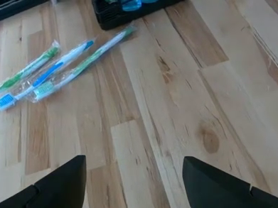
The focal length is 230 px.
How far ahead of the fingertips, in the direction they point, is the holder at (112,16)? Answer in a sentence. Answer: In the pointing direction, the distance still to close between the jaws and the holder at (112,16) is 320 mm.
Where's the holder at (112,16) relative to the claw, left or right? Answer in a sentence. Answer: In the photo, the holder at (112,16) is found to the left of the gripper.
